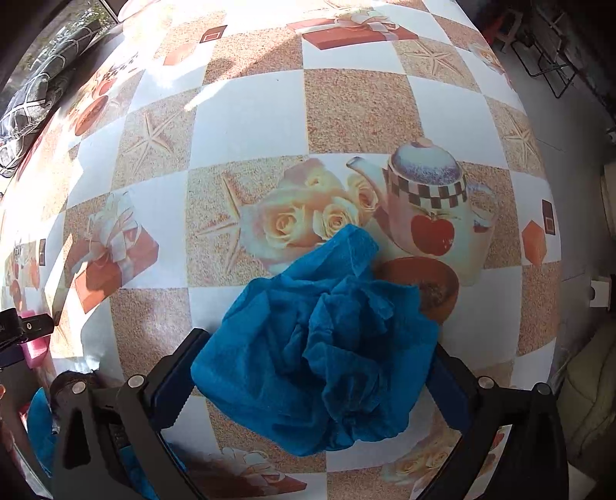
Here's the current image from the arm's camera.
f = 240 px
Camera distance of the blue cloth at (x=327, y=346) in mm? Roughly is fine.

76 millimeters

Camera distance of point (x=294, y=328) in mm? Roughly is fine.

87 millimeters

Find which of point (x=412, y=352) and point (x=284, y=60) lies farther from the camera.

Point (x=284, y=60)

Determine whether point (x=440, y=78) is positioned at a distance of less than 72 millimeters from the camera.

No

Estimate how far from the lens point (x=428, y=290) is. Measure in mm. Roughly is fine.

110 millimeters

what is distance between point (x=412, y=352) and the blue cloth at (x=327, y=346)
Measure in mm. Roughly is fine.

39 millimeters

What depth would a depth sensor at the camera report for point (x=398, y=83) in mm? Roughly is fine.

110 millimeters

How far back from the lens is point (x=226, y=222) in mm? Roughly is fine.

111 millimeters

